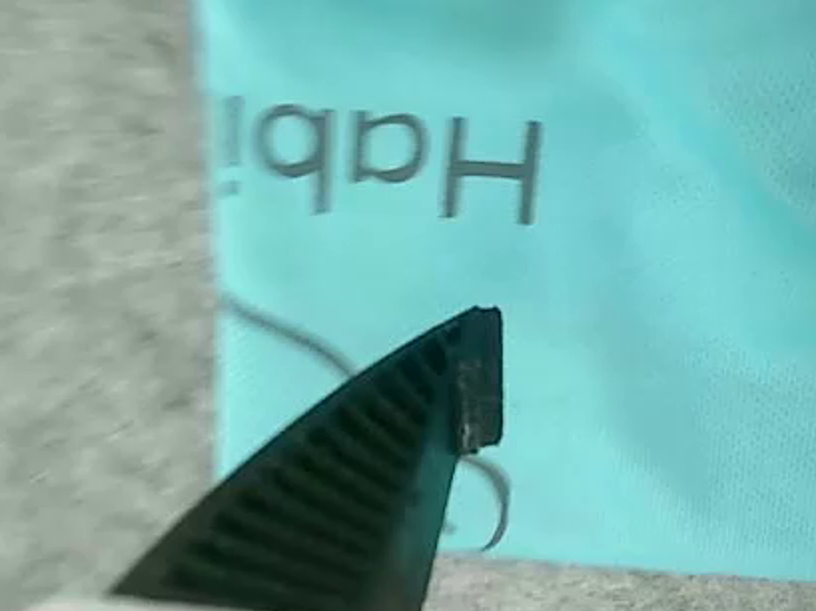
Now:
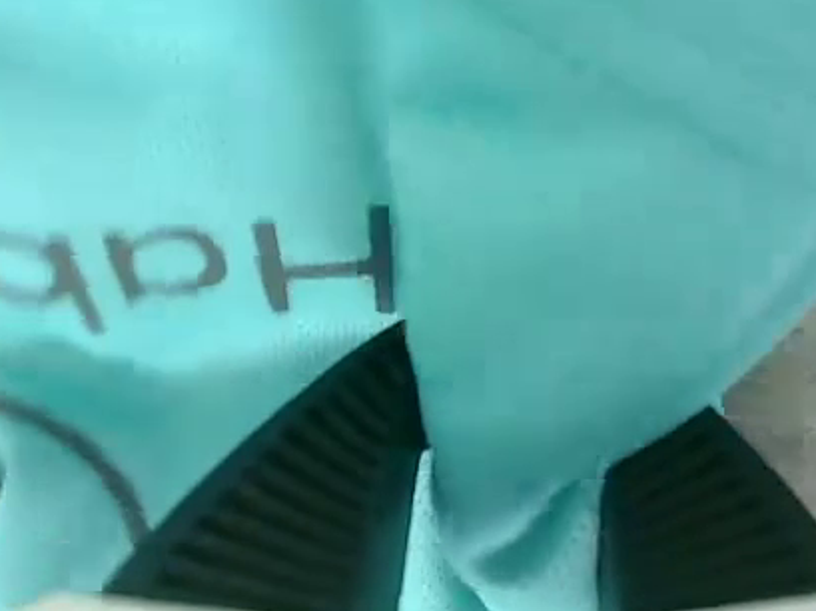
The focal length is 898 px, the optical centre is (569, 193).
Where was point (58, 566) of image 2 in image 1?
hidden
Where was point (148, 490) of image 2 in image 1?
hidden
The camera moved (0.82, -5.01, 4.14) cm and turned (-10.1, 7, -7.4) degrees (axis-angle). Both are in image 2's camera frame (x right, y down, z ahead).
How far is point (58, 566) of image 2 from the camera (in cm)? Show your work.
Match in image 1: hidden, so can't triangulate
Depth ≈ 15.1 cm
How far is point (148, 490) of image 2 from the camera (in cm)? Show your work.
Match in image 1: hidden, so can't triangulate
Depth ≈ 14.6 cm
